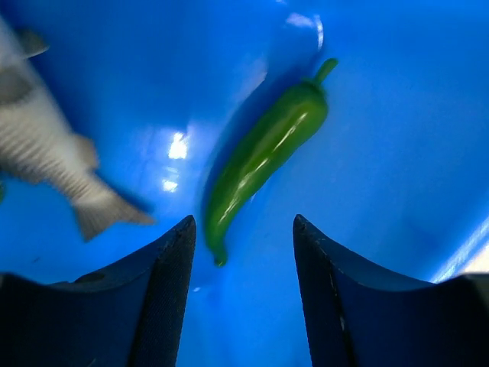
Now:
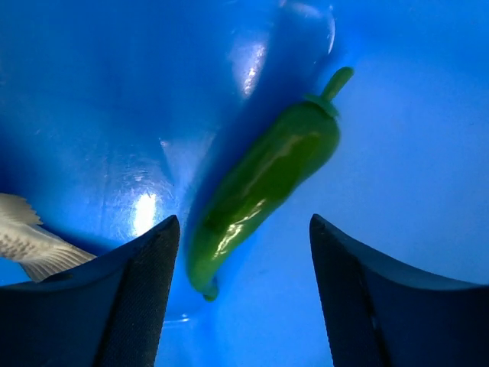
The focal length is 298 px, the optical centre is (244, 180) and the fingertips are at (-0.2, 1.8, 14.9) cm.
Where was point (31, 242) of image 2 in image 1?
[87, 185]
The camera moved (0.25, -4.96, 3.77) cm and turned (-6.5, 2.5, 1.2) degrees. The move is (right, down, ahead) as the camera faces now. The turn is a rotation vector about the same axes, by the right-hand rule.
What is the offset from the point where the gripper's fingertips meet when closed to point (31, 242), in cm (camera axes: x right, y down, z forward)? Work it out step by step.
Match in image 1: (87, 185)
Lens distortion: small
Without the rotation = (87, 185) rotated by (6.5, -2.5, -1.2) degrees = (69, 154)
Parallax in y = 154 - 242 = -88 px
Pixels from centre = 154 - 180 = -26 px
Depth = (focal length * move down - pixels from centre * move ahead) / parallax = (298 * (-4.96) - (-26) * 3.77) / (-88) = (-1478.08 - (-98.02)) / (-88) = -1380.06 / (-88) = 15.7 cm
Right of the camera = (x - centre x) * depth / focal length = (31 - 244) * 15.7 / 298 = -11.2 cm
Down from the camera = (y - centre y) * depth / focal length = (242 - 180) * 15.7 / 298 = 3.3 cm
From the fingertips = (right, down, depth) - fingertips = (-11.2, 3.3, 15.7) - (-0.2, 1.8, 14.9) = (-11.0, 1.5, 0.8) cm
Between the fingers? no
